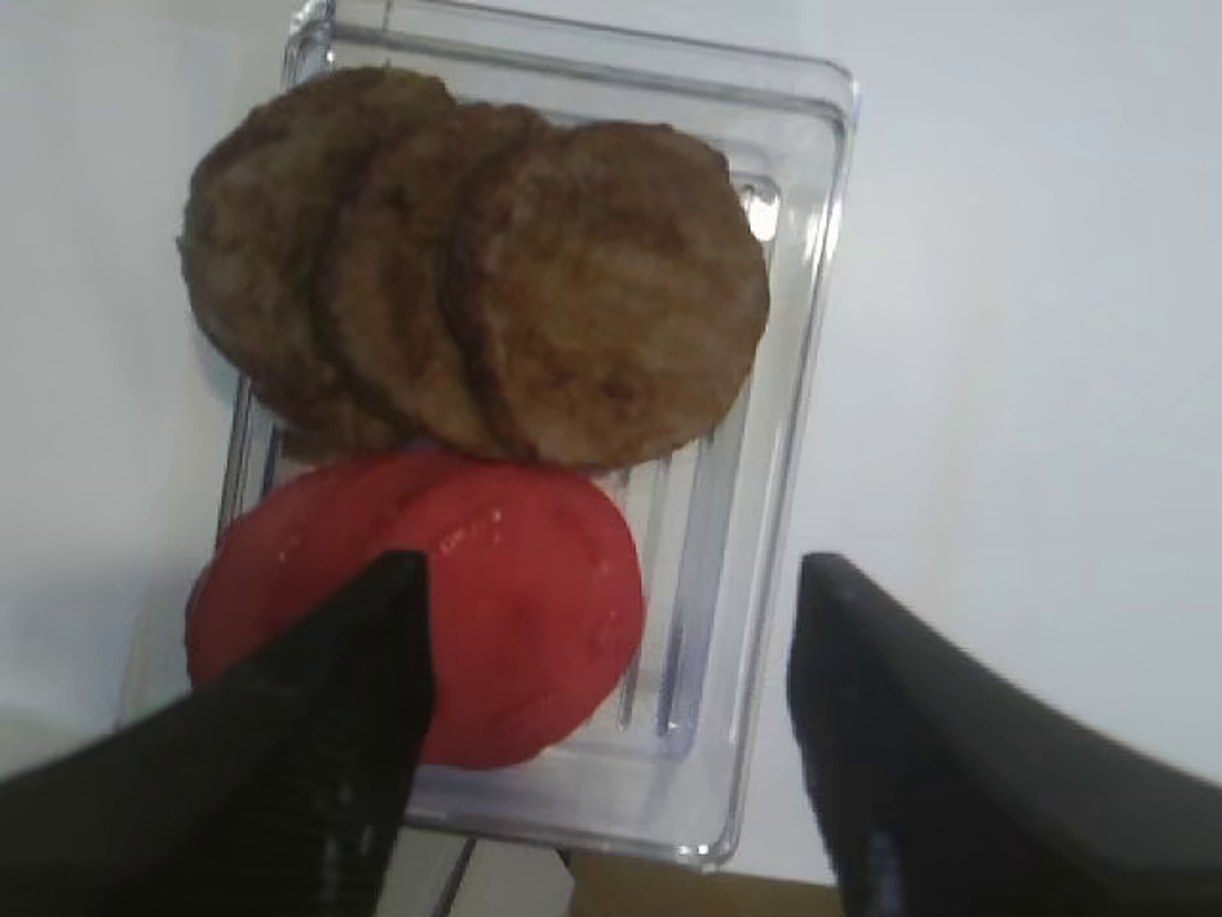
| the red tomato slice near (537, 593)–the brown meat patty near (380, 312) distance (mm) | 84 |
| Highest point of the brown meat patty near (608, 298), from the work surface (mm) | 59 |
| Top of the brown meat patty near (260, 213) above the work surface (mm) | 69 |
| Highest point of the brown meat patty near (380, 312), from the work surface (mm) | 62 |
